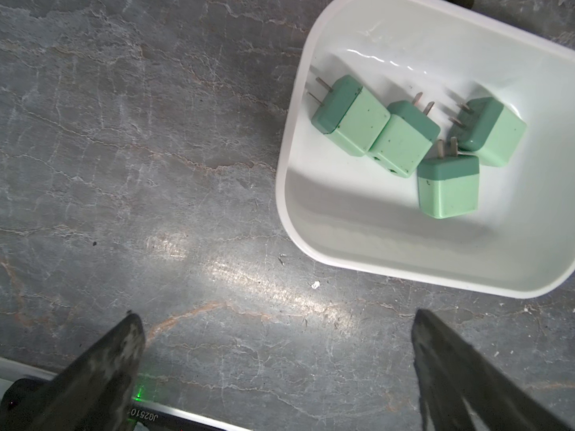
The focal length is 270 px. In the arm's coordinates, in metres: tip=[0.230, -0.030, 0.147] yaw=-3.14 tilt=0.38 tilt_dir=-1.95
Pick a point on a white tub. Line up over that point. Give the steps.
White tub: at (384, 244)
Where the gripper would land: (249, 232)
Offset right in the image ≈ 0.113 m
Offset up in the image ≈ -0.008 m
Image right, in the arm's axes = (cos(yaw), sin(yaw)) = (cos(-3.14), sin(-3.14)) = (-1.000, -0.002)
Image up, in the arm's axes = (-sin(yaw), cos(yaw)) = (0.002, -1.000)
Move = offset right × image right + offset up × image up = 0.113 × (-1.000, -0.002) + (-0.008) × (0.002, -1.000) = (-0.113, 0.008) m
Target = tip + move = (0.230, -0.030) + (-0.113, 0.008) = (0.117, -0.022) m
Length of the move = √((-0.113)² + 0.008²) = 0.113 m
Lined up before moving (within 0.02 m)? 0.113 ≥ 0.02, so no
